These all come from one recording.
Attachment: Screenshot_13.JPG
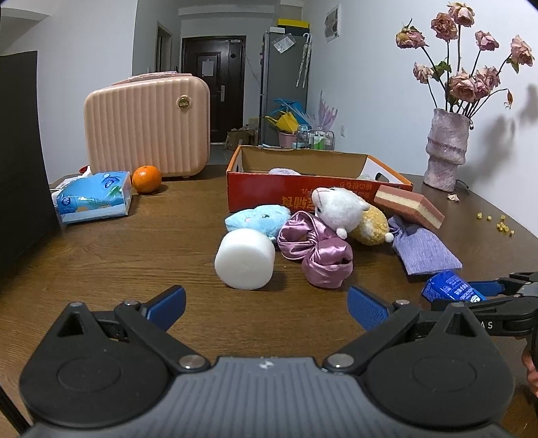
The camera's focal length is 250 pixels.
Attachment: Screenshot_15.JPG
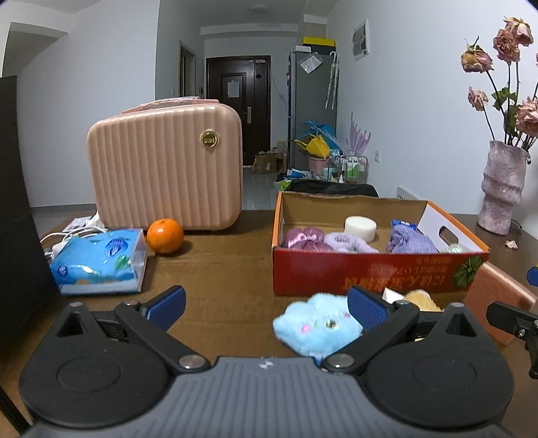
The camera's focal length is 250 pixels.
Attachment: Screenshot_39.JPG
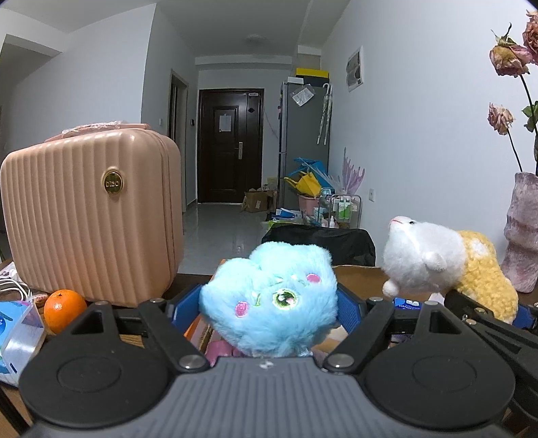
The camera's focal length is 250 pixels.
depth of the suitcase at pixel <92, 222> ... 25.2 cm.
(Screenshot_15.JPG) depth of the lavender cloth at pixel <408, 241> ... 35.0 cm.
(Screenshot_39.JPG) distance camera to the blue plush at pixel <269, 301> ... 12.2 cm.
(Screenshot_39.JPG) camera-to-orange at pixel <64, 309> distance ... 21.1 cm.
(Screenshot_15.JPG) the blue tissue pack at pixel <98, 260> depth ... 28.3 cm.
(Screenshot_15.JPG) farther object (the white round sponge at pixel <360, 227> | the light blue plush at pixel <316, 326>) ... The white round sponge.
